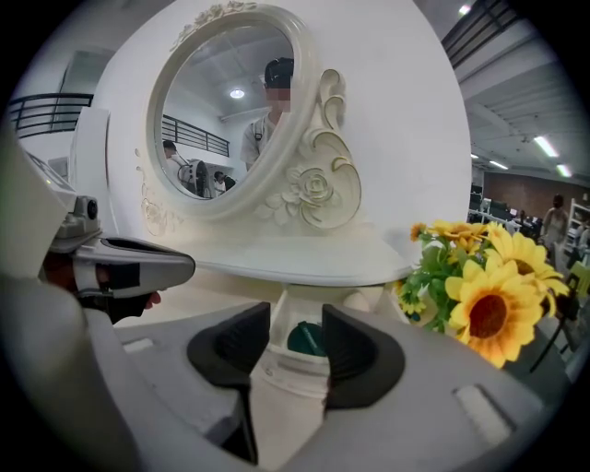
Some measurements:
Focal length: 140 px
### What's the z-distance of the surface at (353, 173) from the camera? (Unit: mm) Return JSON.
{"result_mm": 222}

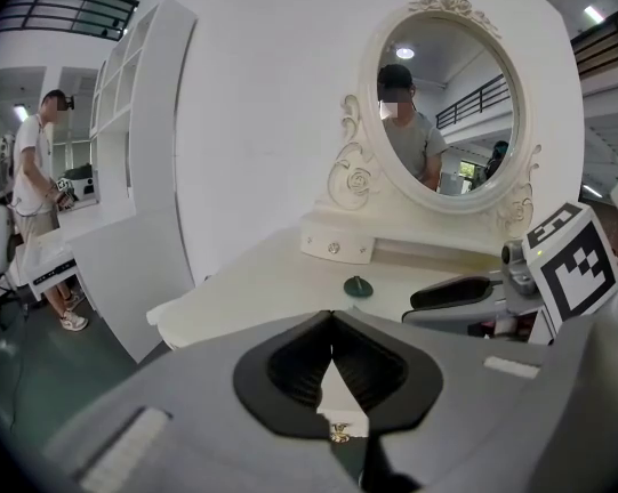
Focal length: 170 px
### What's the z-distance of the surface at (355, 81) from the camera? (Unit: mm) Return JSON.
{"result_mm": 318}

